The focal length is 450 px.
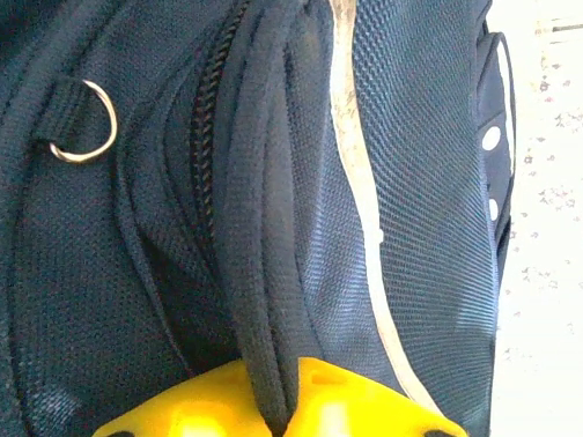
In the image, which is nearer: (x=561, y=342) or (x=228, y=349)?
(x=228, y=349)

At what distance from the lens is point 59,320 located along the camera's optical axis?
81mm

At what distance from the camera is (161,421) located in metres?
0.065

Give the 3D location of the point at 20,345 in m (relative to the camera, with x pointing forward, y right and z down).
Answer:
(0.079, -0.049, 0.023)

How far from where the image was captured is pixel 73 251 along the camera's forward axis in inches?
3.23

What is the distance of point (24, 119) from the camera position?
79 millimetres

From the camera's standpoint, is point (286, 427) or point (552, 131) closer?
point (286, 427)

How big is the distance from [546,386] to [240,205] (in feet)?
2.304

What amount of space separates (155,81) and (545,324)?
69.9 centimetres

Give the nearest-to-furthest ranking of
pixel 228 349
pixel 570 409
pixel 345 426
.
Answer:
1. pixel 345 426
2. pixel 228 349
3. pixel 570 409

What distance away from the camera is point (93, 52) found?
8.5 centimetres

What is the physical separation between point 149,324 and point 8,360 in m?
0.025

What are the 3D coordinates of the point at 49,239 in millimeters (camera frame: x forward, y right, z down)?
(81, -45, 4)

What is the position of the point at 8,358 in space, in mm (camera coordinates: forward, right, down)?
(78, -51, 25)

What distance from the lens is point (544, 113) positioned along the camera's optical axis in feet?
2.301

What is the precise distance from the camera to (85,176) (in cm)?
8.4

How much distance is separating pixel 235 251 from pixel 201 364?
1.26 inches

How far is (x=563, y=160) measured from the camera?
0.677 meters

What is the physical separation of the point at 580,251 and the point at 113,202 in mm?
706

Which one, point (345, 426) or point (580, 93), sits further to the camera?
point (580, 93)

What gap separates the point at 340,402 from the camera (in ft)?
0.233

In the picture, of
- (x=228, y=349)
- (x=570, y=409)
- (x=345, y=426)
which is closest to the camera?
(x=345, y=426)

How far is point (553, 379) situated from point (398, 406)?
68.2 cm
